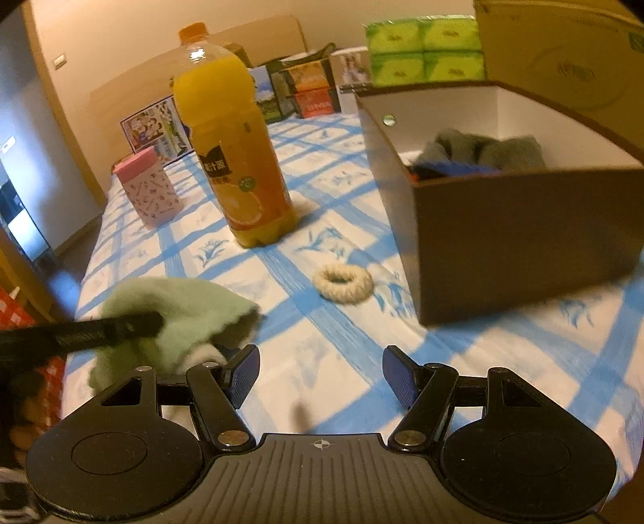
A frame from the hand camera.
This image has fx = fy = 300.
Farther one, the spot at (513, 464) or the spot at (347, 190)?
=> The spot at (347, 190).
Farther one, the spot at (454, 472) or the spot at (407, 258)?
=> The spot at (407, 258).
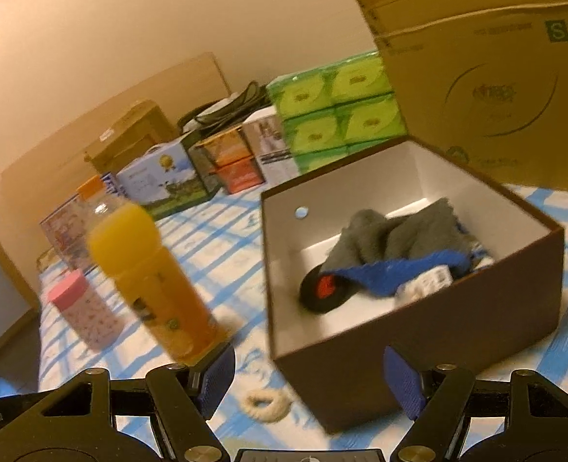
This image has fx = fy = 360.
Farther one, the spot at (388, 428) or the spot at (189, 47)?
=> The spot at (189, 47).
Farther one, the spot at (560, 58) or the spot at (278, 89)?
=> The spot at (278, 89).
